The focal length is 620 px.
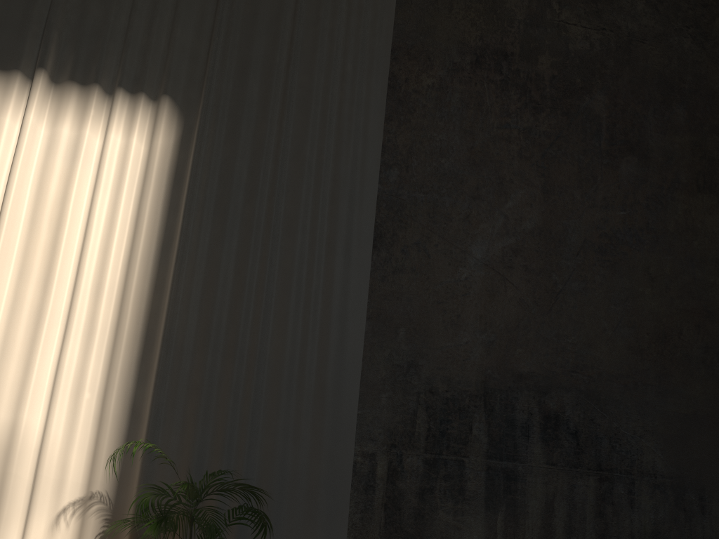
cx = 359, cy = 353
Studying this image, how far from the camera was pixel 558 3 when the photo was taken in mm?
6439

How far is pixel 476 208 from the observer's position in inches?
227

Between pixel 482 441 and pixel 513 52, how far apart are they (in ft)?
12.9

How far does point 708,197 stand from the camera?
20.3 ft

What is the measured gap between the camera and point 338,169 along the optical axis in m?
5.46

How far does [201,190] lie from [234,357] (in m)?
1.50

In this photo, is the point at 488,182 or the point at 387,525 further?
the point at 488,182

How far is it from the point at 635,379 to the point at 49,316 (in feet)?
16.5

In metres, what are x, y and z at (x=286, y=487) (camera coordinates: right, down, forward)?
(-0.58, 1.05, 4.84)

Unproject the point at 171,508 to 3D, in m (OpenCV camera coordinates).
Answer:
(-1.20, 0.99, 3.93)

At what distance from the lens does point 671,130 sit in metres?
6.30

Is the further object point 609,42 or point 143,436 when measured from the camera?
point 609,42

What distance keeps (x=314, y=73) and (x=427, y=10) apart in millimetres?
1508

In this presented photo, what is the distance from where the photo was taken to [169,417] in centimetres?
481

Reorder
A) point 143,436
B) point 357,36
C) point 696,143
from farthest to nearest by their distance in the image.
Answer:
point 696,143
point 357,36
point 143,436

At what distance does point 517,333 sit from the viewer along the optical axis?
5.57m

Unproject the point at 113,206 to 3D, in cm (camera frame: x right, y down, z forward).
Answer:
(-203, -121, 509)

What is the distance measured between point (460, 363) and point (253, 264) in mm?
1969

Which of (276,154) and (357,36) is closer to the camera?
(276,154)

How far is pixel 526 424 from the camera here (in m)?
5.39

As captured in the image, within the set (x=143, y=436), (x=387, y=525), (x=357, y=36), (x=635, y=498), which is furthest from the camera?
(x=357, y=36)

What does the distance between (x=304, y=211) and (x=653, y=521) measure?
4057 mm

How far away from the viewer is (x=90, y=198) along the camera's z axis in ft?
16.8
